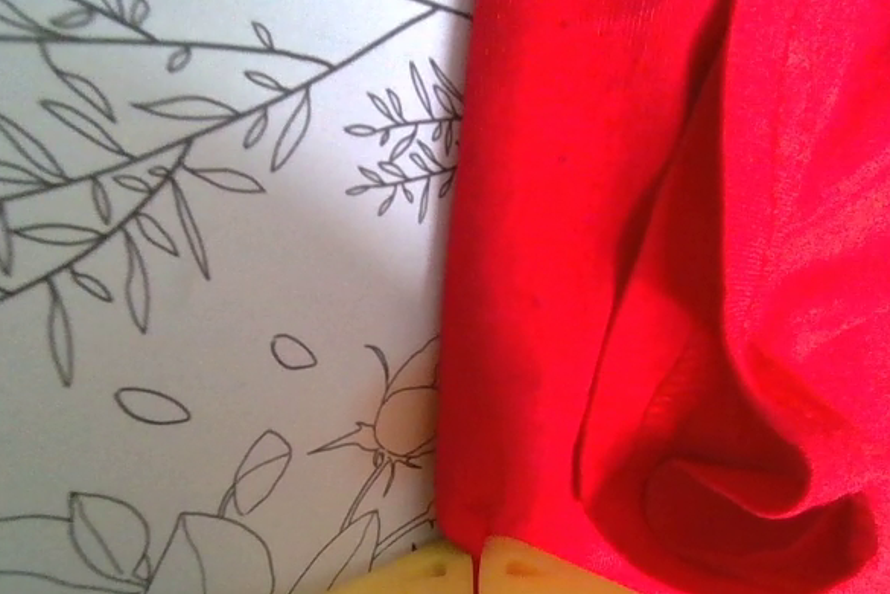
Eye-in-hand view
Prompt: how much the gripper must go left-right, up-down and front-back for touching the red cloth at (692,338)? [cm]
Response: Right 3.6 cm, up 3.0 cm, forward 2.0 cm

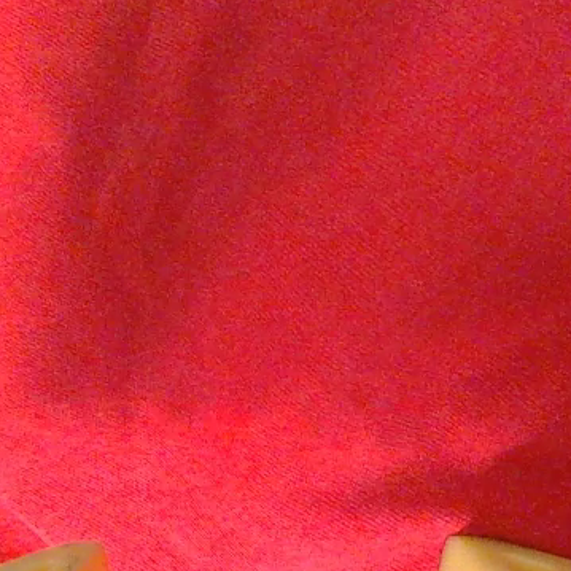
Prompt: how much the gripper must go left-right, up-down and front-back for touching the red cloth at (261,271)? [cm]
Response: Left 0.3 cm, up 4.0 cm, forward 1.9 cm

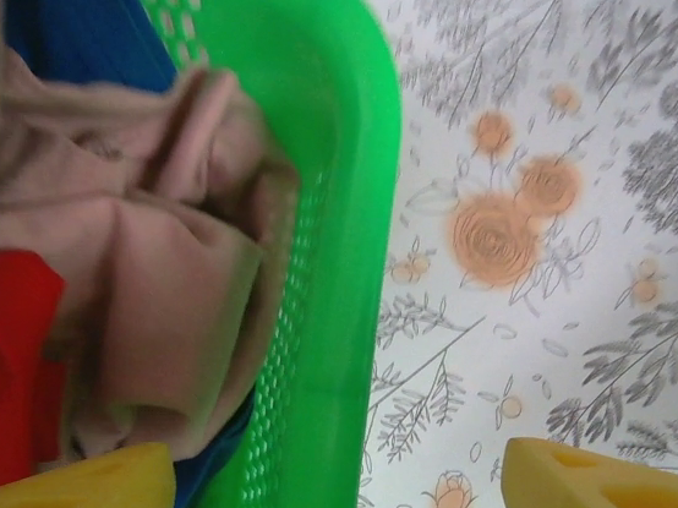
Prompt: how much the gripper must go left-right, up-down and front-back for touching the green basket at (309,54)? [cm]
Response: Left 0.8 cm, up 7.2 cm, forward 8.9 cm

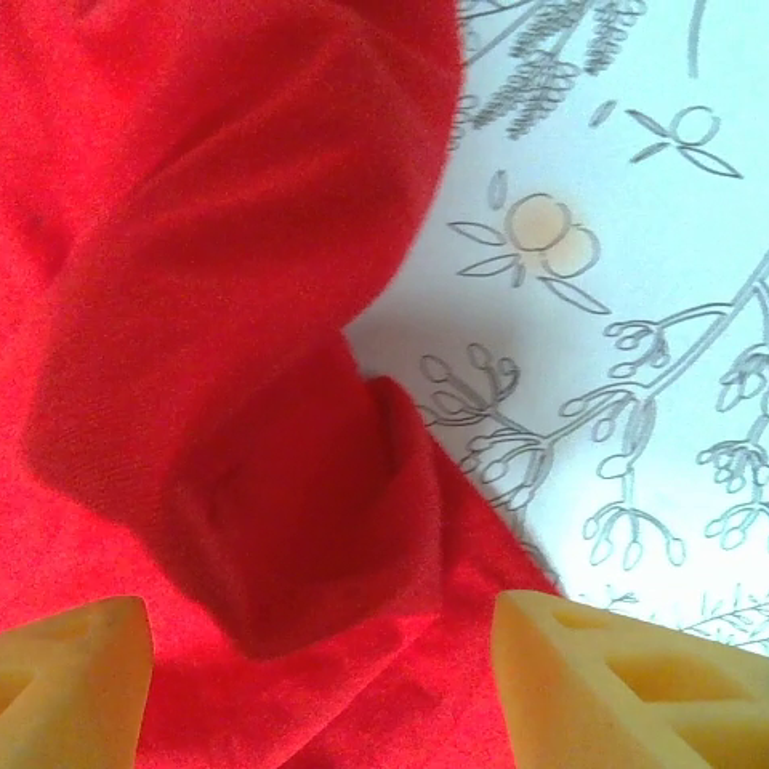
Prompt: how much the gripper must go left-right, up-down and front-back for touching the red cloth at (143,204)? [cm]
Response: Left 2.3 cm, up 5.9 cm, forward 1.4 cm

